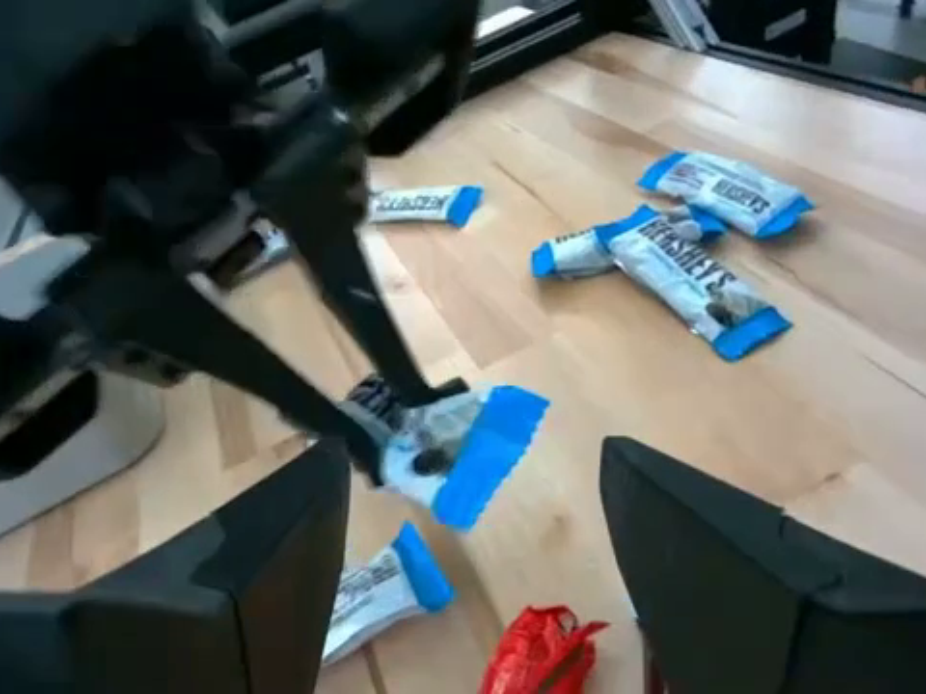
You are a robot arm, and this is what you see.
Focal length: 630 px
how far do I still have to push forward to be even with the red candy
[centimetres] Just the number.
3.8

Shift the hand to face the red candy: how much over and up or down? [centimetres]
right by 2.4, then down by 8.6

